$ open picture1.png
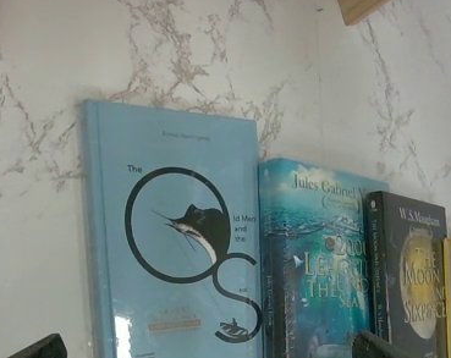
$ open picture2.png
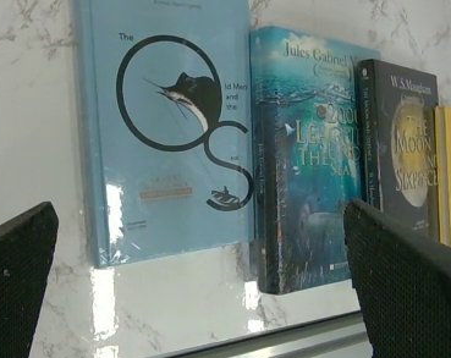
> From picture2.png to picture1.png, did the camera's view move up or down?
up
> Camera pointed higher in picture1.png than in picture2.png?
yes
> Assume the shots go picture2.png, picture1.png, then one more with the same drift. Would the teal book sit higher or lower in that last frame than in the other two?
lower
